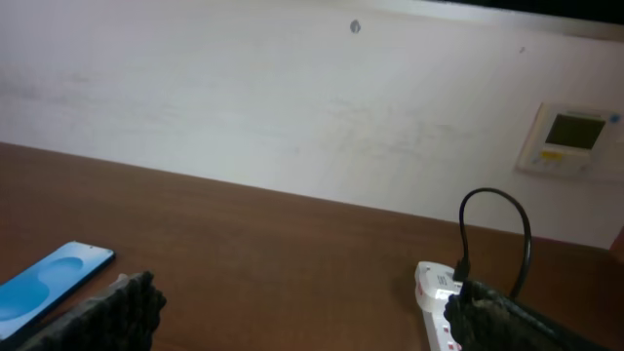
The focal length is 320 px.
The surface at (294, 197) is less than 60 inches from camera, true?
Yes
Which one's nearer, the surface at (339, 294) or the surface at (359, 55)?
The surface at (339, 294)
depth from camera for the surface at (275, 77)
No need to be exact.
23 inches
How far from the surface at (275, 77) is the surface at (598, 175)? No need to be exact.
24 inches
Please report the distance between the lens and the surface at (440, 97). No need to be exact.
22 inches
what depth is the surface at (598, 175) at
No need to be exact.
23 inches
